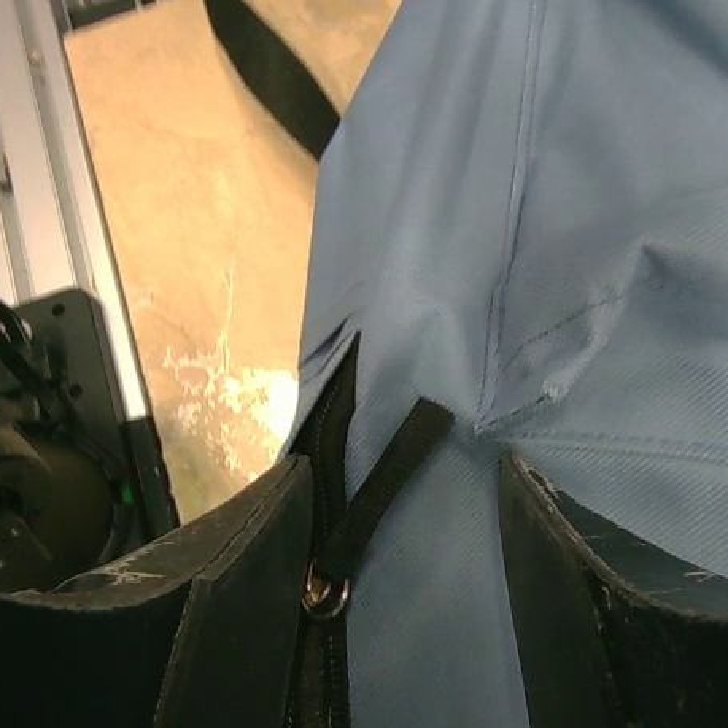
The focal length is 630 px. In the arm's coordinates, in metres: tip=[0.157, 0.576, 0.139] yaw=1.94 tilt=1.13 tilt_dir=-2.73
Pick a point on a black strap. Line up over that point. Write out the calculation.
Black strap: at (274, 72)
Where the gripper would land: (402, 466)
Gap right in the image ≈ -0.072 m
Gap up in the image ≈ 0.205 m
Image right, in the arm's axes = (cos(yaw), sin(yaw)) = (cos(1.94), sin(1.94)) = (-0.361, 0.933)
Image up, in the arm's axes = (-sin(yaw), cos(yaw)) = (-0.933, -0.361)
Move = gap right × image right + gap up × image up = -0.072 × (-0.361, 0.933) + 0.205 × (-0.933, -0.361) = (-0.165, -0.141) m
Goal = tip + move = (0.157, 0.576) + (-0.165, -0.141) = (-0.008, 0.435) m
Length of the move = √((-0.165)² + (-0.141)²) = 0.217 m
Lined up to begin with (within 0.02 m)? 0.217 ≥ 0.02, so no
